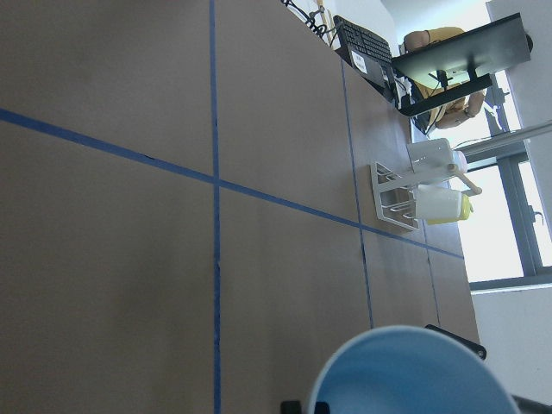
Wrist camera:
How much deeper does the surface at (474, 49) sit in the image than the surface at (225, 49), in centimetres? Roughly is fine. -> about 53 cm
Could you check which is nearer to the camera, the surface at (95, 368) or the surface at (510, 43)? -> the surface at (95, 368)
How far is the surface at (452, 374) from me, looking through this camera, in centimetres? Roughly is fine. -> about 21 cm
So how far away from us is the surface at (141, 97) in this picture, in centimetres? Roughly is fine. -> about 44 cm
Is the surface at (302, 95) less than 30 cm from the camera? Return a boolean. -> false
